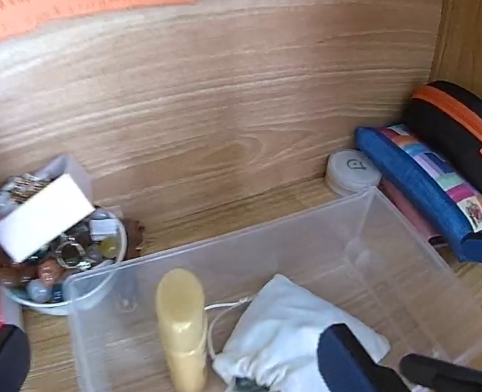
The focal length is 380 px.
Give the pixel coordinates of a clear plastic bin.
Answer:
(409, 252)

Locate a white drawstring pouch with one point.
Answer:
[289,350]

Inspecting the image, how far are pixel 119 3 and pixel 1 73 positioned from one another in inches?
3.94

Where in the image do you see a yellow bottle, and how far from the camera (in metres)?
(182, 332), 0.174 metres

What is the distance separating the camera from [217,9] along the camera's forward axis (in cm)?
27.7

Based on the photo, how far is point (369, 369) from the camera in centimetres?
8.4

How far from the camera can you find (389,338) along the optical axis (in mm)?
284

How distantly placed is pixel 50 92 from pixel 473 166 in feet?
1.297

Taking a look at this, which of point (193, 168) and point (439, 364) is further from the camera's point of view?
point (193, 168)

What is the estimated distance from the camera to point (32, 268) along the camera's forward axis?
9.54 inches

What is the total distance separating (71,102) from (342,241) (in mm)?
258

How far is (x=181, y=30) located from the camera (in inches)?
10.81

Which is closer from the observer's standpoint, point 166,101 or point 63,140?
point 63,140

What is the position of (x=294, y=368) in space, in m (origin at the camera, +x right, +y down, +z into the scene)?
(0.037, 0.106, 0.217)

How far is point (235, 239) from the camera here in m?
0.264

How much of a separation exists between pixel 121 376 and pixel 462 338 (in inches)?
10.06

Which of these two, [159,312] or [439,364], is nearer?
[439,364]

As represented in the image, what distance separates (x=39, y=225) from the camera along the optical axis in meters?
0.230

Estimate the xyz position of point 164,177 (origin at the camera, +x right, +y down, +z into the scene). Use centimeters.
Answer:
(-7.0, -1.8, 34.6)

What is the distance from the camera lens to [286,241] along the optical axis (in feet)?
0.954
